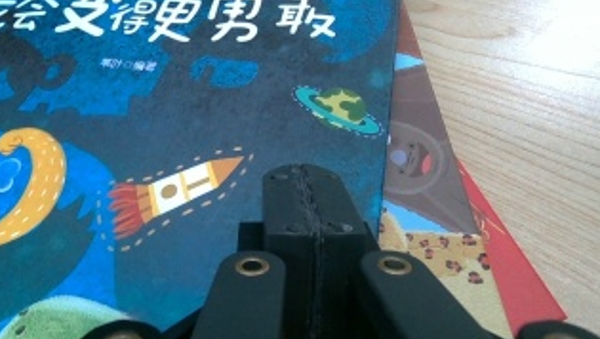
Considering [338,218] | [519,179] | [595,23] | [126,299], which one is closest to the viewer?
[338,218]

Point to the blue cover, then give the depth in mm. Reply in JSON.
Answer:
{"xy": [147, 119], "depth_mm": 128}

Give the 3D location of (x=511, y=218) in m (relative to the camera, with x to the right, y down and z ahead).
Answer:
(0.069, 0.016, 0.142)

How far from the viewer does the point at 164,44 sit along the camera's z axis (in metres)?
0.15

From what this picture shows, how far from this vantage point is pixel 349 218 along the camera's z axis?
80 millimetres

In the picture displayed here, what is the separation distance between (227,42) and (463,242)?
0.10 m

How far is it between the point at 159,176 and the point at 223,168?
0.02m

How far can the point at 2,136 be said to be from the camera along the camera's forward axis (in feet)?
0.45

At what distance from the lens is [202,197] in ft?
0.35

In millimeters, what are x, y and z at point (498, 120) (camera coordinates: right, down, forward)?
(73, -18, 161)

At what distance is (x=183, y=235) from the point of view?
9.8cm

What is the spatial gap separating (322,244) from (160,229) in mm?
46

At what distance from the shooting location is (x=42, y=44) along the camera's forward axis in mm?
157

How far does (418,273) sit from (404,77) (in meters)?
0.09

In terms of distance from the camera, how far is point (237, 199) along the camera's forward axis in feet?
0.34

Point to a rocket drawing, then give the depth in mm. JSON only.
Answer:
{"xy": [180, 185], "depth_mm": 110}

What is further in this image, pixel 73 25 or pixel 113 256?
pixel 73 25

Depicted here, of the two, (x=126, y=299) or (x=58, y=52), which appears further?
(x=58, y=52)

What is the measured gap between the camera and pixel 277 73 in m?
0.14
